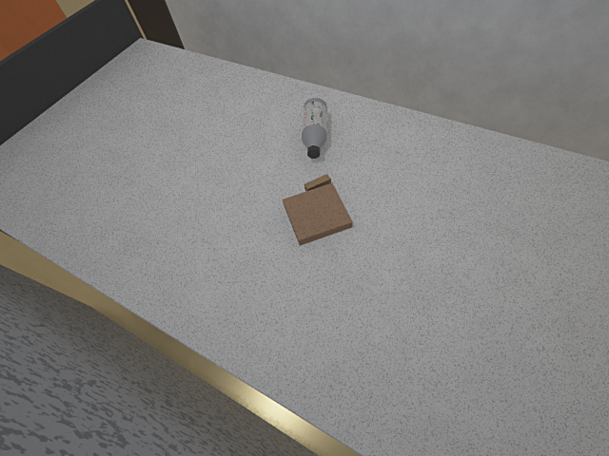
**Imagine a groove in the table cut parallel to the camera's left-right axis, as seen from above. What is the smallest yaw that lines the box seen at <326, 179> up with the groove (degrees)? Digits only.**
27

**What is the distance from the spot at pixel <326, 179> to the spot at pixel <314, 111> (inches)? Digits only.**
7

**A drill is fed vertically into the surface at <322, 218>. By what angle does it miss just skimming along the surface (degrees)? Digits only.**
90

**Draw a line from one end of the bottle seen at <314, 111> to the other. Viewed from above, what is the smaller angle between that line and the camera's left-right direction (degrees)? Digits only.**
88

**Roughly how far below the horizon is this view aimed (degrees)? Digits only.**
59

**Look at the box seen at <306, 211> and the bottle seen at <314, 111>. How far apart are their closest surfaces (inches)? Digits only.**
3

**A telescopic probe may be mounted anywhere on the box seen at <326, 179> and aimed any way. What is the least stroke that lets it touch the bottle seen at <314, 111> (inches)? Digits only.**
2

